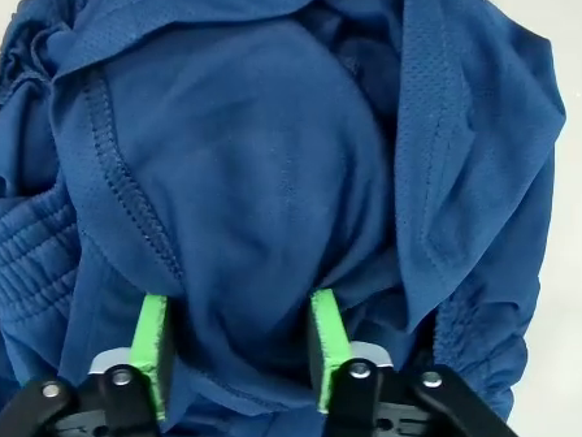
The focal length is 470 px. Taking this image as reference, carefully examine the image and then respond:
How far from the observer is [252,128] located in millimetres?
122

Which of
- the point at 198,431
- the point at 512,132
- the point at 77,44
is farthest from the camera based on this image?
the point at 198,431

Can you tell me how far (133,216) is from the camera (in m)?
0.120

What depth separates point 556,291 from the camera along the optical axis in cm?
24.3

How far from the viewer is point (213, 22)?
11.6 centimetres

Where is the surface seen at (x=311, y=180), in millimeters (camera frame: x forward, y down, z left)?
(126, -10, -5)

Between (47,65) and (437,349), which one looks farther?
(437,349)

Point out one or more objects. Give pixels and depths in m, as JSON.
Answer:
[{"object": "navy garment", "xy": [269, 158], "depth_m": 0.123}]

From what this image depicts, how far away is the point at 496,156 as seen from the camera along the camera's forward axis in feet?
0.465

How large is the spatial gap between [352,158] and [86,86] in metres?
0.076

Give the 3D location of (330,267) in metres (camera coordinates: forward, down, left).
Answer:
(0.136, 0.014, -0.011)

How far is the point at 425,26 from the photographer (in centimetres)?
12.0

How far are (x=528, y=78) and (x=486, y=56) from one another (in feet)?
0.054

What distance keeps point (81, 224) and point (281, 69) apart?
6.9cm

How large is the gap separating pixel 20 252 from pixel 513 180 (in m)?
0.157

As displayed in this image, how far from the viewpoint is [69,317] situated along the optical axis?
0.128 m

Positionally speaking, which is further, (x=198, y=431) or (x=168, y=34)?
(x=198, y=431)

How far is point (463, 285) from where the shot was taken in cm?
18.2
